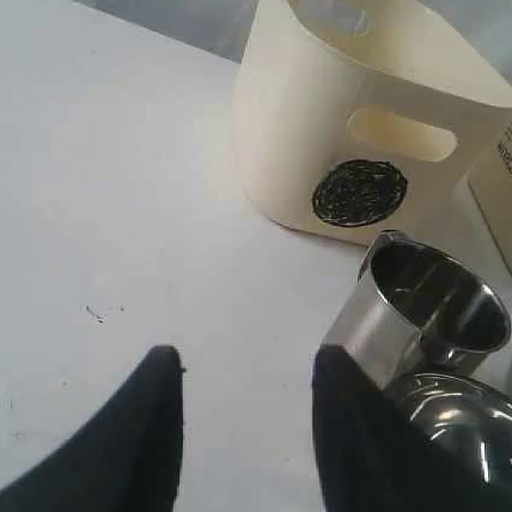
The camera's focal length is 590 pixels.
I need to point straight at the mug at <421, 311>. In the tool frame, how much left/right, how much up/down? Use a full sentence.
It's 109 millimetres right and 101 millimetres down in the gripper's frame.
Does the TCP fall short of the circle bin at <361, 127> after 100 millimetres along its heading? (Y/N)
Y
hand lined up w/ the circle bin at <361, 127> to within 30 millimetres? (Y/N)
N
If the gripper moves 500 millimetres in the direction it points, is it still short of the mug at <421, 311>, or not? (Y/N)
N
